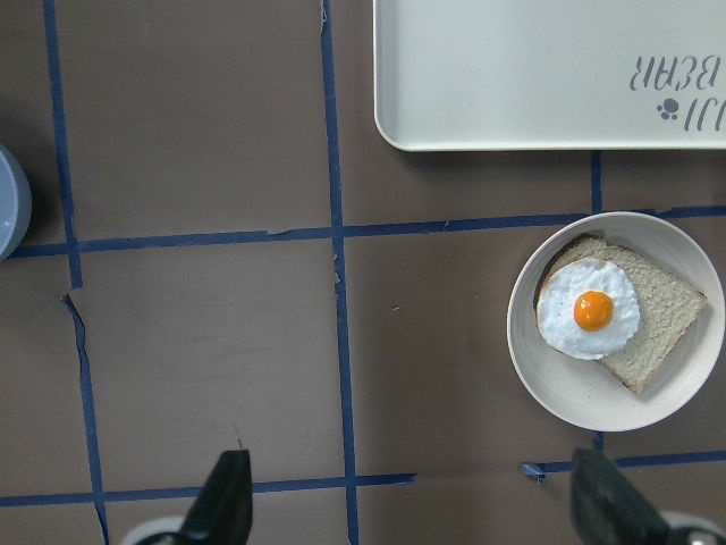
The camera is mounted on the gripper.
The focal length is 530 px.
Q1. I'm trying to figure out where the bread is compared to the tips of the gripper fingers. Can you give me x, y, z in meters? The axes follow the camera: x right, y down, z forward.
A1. (0.263, -0.031, 0.313)

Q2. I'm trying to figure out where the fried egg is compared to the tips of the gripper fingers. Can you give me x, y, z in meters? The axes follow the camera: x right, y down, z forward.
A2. (0.180, -0.025, 0.296)

